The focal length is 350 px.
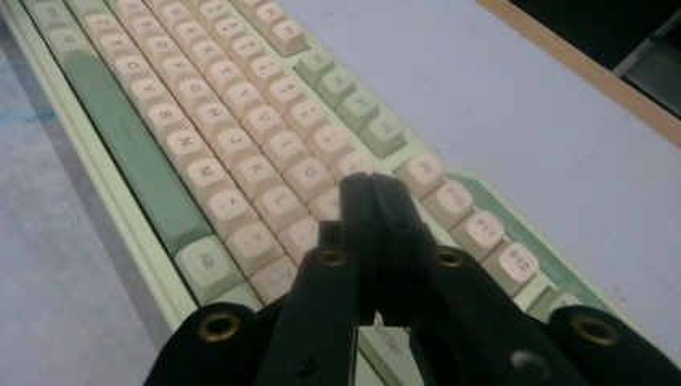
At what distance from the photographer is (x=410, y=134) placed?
0.608 feet

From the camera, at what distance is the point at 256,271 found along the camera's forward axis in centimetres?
13.2

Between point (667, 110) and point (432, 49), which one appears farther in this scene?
point (667, 110)

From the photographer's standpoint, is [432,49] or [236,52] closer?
[236,52]

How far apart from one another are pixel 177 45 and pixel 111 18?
0.126ft

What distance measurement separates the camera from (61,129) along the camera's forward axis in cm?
17.8

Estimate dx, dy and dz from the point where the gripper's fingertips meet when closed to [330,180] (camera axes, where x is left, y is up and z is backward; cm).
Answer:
(1.3, 1.2, -4.5)

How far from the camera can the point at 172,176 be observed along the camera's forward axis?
14.6 centimetres

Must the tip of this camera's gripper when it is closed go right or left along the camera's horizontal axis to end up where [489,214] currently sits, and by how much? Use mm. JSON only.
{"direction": "right", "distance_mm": 57}

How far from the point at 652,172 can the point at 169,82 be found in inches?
13.36

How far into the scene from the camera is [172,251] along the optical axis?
13.3cm

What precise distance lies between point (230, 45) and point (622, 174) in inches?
11.24

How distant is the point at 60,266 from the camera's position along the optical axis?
14.3 centimetres

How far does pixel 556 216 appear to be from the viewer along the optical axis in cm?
22.0

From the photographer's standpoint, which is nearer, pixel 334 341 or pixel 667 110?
pixel 334 341

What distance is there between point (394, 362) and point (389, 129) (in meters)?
0.105

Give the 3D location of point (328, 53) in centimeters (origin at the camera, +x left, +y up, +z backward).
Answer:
(0.6, 7.8, -19.5)

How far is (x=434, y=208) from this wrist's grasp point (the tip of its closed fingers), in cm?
5.8

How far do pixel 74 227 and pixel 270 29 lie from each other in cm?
14.4

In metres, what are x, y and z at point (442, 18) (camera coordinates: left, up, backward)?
(-0.097, 0.164, -0.328)

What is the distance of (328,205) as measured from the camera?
0.151 meters

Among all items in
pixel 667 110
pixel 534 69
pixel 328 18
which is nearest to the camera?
pixel 328 18

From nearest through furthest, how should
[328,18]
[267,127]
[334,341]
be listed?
[334,341], [267,127], [328,18]

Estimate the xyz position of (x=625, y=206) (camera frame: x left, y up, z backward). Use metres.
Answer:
(-0.196, -0.009, -0.238)

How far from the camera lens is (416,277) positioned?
2.94 inches

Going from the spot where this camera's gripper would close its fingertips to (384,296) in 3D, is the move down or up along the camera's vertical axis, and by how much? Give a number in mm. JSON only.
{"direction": "down", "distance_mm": 17}

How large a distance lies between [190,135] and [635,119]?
1.167 feet
